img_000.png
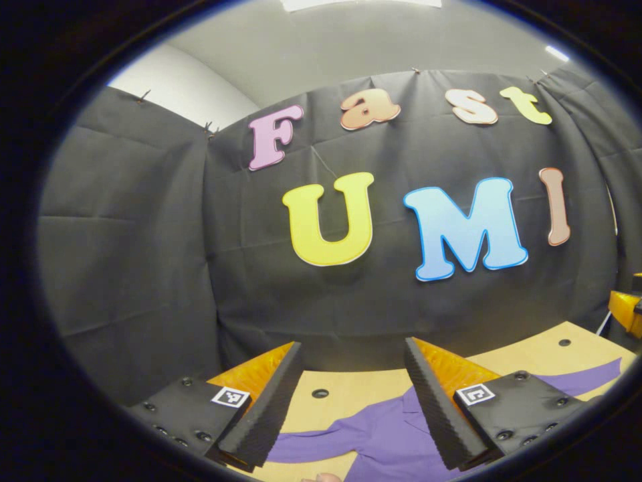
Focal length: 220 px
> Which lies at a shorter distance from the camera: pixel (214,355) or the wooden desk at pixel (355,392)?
wooden desk at pixel (355,392)
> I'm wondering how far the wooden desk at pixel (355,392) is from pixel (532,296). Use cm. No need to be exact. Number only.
77
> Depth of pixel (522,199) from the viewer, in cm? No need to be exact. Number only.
51
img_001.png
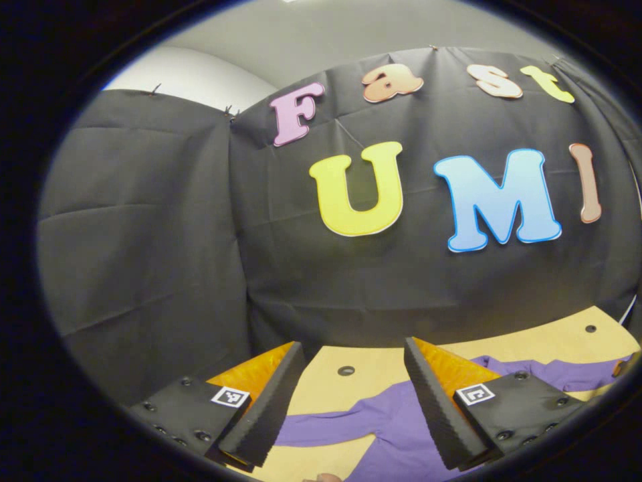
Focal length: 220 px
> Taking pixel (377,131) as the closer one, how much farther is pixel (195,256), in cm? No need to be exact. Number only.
20
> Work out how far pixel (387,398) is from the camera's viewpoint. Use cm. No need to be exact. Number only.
41
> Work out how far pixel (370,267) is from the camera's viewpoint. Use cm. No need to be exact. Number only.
76
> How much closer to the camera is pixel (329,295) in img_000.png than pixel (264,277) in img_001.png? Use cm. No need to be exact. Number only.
27
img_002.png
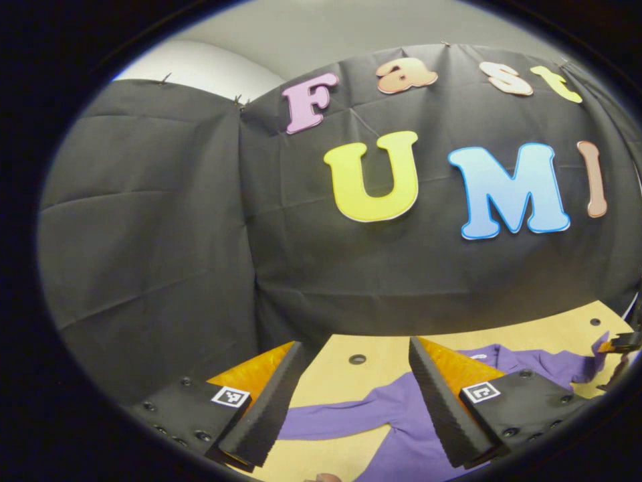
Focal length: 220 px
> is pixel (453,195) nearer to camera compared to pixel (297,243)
Yes
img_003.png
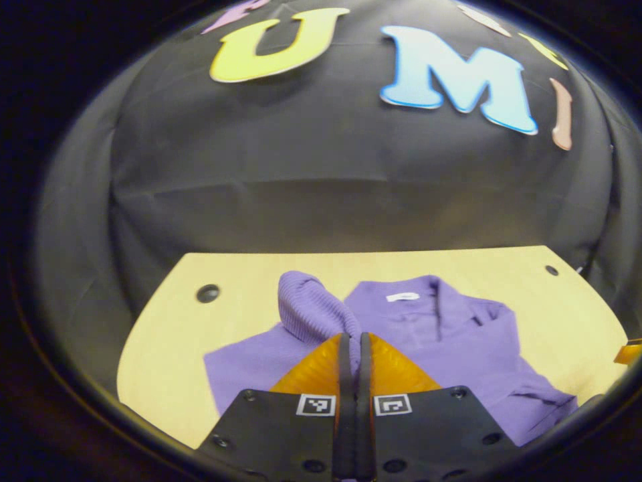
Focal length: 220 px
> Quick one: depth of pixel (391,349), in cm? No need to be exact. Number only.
11
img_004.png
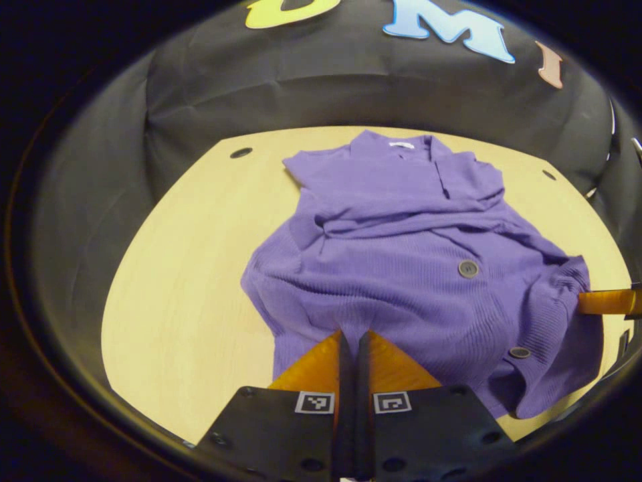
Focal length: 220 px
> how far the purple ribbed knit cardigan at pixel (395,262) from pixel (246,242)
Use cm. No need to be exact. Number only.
19
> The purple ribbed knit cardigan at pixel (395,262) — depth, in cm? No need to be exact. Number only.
21
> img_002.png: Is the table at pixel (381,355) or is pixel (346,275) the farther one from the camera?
pixel (346,275)
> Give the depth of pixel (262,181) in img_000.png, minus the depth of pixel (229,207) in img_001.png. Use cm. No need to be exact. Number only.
-19
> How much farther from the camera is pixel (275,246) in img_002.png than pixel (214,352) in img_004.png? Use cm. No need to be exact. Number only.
87
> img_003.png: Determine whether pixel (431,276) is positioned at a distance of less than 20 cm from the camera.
No
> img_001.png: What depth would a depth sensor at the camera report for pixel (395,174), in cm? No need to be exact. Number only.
71
